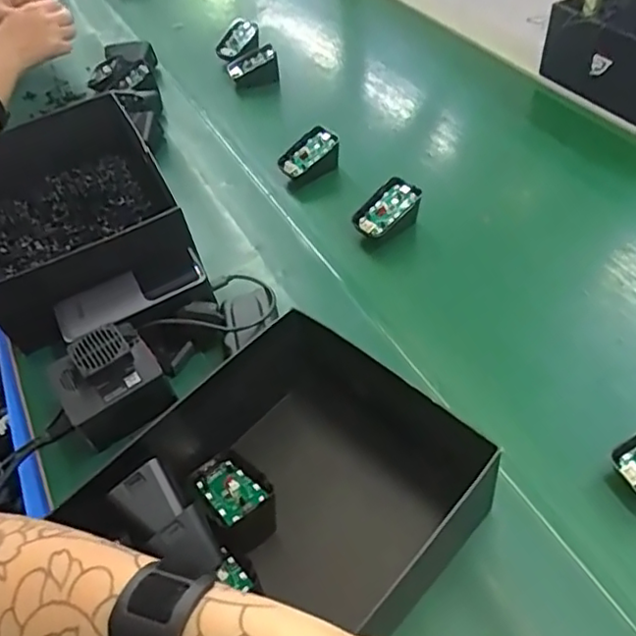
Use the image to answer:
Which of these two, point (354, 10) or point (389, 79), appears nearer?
point (354, 10)

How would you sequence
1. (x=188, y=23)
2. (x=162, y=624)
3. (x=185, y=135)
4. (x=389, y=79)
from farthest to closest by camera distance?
(x=389, y=79) > (x=188, y=23) > (x=185, y=135) > (x=162, y=624)

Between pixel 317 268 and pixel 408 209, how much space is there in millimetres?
110

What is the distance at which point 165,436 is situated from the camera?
420mm

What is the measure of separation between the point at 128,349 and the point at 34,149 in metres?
0.33

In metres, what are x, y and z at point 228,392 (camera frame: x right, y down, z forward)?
(-0.065, 0.053, 0.444)

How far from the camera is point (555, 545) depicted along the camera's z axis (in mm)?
411

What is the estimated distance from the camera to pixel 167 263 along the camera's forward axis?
578 mm

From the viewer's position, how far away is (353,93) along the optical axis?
52.80 inches

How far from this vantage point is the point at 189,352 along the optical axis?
539mm

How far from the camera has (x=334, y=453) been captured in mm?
456

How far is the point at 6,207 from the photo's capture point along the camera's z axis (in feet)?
2.24

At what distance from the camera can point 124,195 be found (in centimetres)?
65.8

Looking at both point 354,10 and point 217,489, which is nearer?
point 217,489

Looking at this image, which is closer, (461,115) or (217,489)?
(217,489)

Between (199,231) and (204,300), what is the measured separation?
0.14m

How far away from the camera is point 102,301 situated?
53.3cm

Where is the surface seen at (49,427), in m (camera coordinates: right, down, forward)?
(-0.218, 0.089, 0.501)

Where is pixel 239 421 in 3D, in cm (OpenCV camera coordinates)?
(-6.1, 8.1, 48.0)

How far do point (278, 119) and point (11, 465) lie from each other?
1.960ft

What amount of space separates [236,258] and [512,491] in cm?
34.4

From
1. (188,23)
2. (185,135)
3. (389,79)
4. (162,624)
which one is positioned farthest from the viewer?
(389,79)

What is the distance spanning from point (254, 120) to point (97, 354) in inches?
20.31
